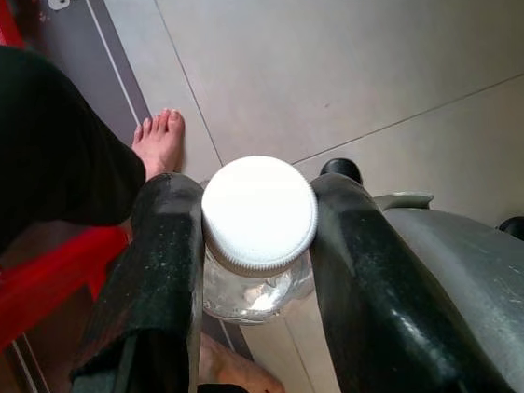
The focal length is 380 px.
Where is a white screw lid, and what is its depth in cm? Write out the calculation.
Position in the image: (259, 202)
Edges: (259, 156), (259, 277)
Size in the image = 277 - 156 = 121 px
Real size: about 2.8 cm
Depth = focal length * real size / size in the image = 380 * 2.8 / 121 = 8.8 cm
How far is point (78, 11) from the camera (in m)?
0.703
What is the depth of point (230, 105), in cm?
67.7
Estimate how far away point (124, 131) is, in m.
0.713
